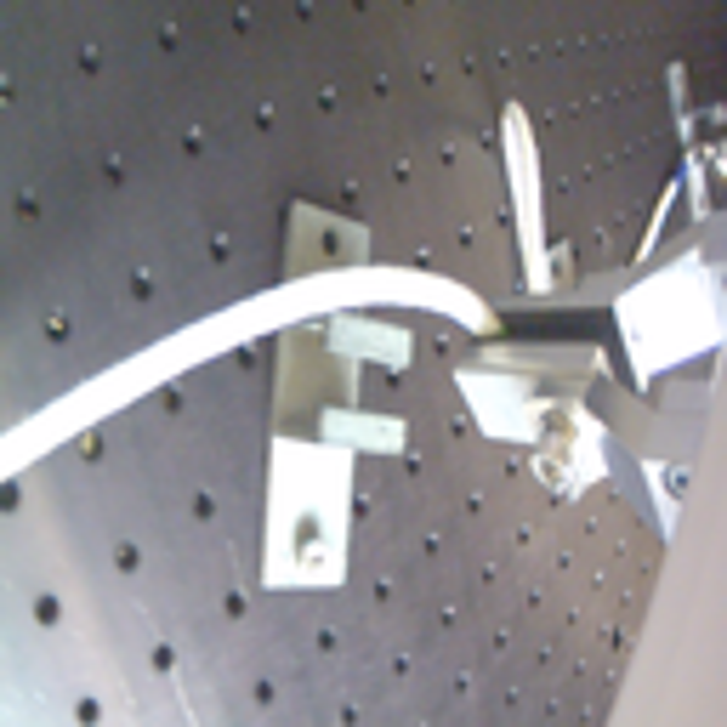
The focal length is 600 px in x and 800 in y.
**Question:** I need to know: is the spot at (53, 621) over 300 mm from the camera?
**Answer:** No.

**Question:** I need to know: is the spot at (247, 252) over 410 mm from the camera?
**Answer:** No.

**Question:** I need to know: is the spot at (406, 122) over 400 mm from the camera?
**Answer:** No.

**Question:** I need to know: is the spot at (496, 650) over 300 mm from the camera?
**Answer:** No.

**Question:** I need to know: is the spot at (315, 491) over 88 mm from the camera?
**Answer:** Yes.

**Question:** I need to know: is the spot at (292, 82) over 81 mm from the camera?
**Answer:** Yes.

